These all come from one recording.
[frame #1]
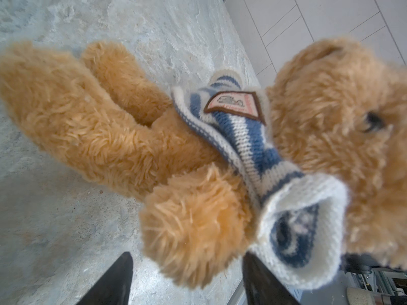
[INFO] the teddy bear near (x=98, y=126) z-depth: 11 cm.
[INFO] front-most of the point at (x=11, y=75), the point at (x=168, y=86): The point at (x=11, y=75).
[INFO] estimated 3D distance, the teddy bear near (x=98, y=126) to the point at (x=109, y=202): 11 cm.
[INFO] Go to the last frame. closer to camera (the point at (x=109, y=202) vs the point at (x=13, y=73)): The point at (x=13, y=73).
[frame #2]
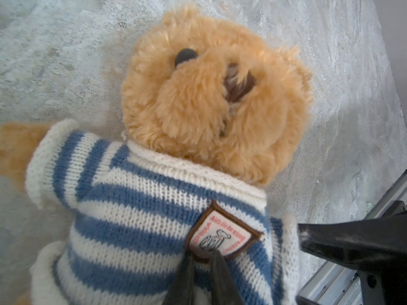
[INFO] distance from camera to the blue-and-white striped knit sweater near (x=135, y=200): 9 cm.
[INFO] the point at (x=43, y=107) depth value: 12 cm.
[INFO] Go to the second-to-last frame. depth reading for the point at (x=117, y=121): 11 cm.
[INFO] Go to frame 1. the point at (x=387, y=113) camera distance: 9 cm.
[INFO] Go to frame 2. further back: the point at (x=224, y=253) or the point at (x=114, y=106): The point at (x=114, y=106).
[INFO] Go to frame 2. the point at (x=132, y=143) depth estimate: 10 cm.
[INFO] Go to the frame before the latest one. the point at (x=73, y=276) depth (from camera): 14 cm.
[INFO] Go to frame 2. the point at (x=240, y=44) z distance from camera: 10 cm.
